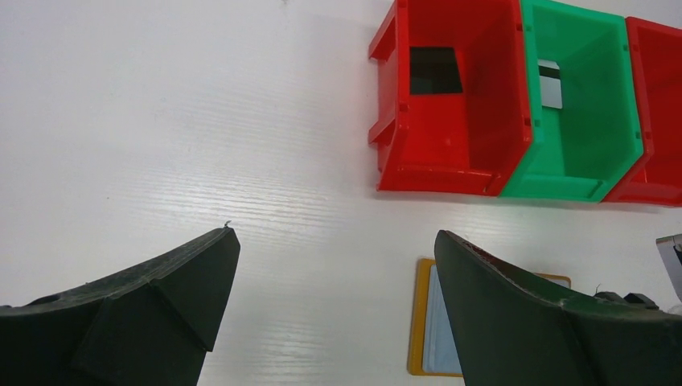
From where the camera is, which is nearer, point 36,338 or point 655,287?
point 36,338

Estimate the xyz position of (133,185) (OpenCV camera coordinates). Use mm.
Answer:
(-170, -9, 277)

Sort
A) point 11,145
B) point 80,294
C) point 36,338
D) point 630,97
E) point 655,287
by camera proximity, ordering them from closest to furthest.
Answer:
point 36,338, point 80,294, point 11,145, point 630,97, point 655,287

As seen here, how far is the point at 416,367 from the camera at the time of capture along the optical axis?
308 millimetres

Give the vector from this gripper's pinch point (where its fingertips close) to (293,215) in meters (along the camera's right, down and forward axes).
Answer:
(-0.041, -0.001, 0.154)

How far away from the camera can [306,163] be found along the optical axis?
31.4cm

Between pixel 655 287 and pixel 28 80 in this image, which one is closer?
pixel 28 80

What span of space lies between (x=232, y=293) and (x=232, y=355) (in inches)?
1.87

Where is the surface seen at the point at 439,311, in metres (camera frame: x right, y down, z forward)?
(0.087, 0.106, 0.322)

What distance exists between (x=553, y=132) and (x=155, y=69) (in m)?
0.41

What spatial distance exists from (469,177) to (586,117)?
0.17m

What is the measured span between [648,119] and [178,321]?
40.8 cm

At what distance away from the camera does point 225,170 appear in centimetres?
29.6

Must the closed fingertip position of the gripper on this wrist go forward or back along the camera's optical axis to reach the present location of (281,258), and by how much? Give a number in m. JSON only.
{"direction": "forward", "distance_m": 0.147}

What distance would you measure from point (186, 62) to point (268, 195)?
13.7 cm

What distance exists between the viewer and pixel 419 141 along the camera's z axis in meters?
0.34

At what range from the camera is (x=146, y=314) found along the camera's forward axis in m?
0.08

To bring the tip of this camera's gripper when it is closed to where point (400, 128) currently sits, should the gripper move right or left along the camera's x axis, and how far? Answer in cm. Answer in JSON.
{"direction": "right", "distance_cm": 4.5}

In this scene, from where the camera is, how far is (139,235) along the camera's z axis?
273 mm

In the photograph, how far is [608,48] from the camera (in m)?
0.34

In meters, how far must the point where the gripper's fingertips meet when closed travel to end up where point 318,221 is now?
0.16

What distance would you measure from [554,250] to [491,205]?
0.09m

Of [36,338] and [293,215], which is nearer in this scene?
[36,338]

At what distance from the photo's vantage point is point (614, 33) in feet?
1.10

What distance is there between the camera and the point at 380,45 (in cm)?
30.6

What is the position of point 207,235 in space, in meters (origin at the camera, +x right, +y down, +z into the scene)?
(-0.052, 0.014, 0.130)

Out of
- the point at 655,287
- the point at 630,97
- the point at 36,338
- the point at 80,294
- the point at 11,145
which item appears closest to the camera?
the point at 36,338
